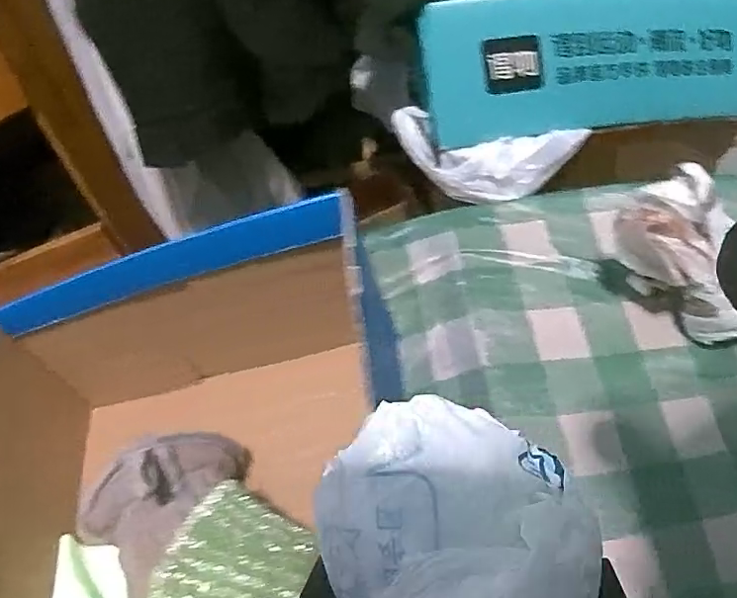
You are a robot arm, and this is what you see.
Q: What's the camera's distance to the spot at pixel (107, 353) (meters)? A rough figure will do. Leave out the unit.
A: 0.34
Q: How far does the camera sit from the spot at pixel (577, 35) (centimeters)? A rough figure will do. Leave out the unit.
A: 48
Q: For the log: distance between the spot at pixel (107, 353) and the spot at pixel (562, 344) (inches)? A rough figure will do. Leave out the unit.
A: 10
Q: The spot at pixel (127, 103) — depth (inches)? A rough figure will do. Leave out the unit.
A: 22
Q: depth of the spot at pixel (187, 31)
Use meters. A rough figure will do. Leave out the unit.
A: 0.51
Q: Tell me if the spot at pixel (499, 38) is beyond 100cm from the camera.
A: No.
